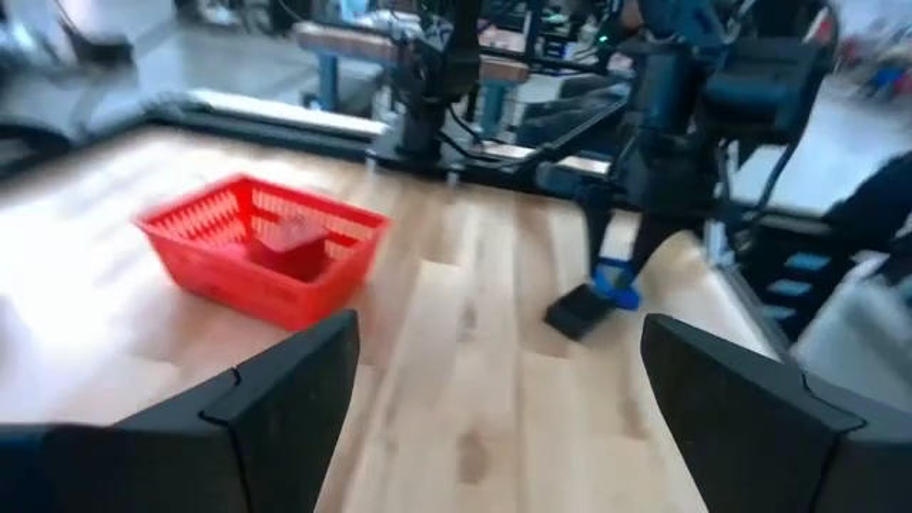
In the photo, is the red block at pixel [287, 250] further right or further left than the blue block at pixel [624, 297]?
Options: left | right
left

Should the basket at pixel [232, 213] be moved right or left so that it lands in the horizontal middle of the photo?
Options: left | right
right

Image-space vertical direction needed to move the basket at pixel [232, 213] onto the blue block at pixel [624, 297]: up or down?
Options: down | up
down

